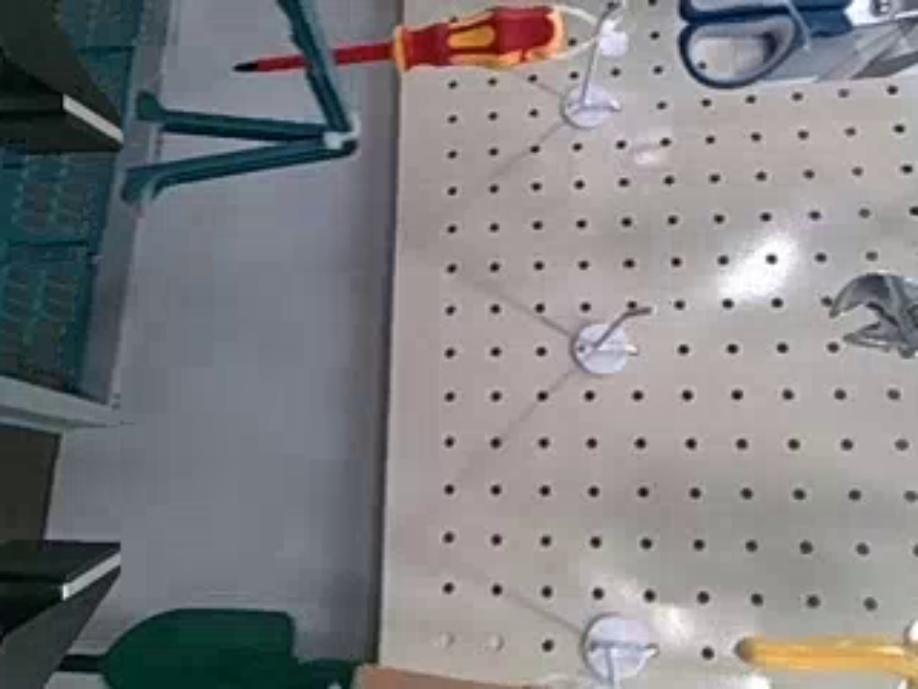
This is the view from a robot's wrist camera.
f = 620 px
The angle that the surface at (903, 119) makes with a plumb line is 89°.
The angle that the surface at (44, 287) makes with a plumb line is 86°.
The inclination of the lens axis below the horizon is 74°.
